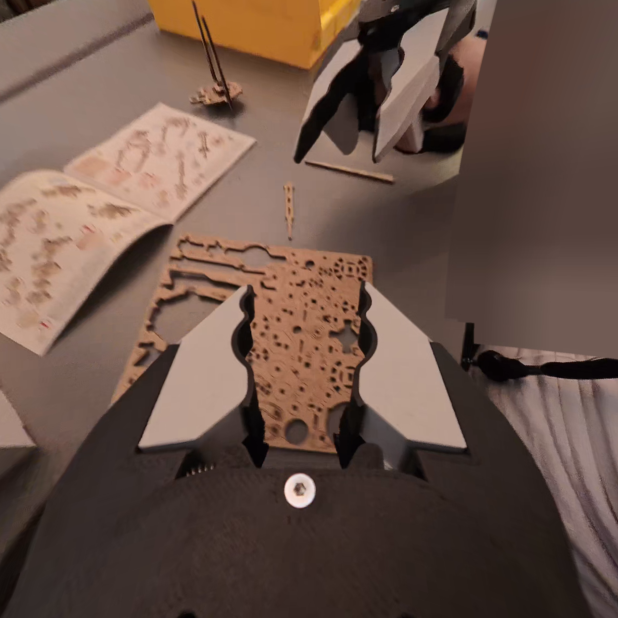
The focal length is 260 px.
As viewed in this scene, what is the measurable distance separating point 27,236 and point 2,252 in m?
0.022

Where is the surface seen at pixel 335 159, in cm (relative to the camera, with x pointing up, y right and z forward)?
(17.7, 3.1, 31.1)

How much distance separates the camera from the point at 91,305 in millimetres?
211

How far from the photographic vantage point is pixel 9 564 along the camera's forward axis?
0.423 feet

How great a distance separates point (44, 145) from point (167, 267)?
235mm

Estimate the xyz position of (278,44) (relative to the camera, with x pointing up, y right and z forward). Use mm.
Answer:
(387, -45, 382)

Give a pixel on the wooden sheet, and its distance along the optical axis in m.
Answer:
(299,334), 0.208 m

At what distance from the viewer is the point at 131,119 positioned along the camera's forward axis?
31.9 cm

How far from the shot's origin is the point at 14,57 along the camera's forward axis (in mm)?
364

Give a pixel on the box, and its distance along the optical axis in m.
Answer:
[249,27], 0.377 m

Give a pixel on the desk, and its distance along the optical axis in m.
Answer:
(81, 64), 0.367 m

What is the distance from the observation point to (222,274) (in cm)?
22.5

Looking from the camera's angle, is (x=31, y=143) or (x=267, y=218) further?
(x=31, y=143)

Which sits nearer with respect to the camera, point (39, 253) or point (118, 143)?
point (39, 253)

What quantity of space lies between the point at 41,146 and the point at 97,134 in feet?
0.188

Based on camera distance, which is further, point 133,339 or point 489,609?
point 133,339

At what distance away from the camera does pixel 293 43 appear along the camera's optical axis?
1.228 feet

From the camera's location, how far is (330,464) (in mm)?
173

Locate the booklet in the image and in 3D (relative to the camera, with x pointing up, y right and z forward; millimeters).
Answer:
[97,216], at (81, -186, 229)

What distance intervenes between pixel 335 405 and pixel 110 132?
15.39 inches

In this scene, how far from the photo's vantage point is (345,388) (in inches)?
7.59
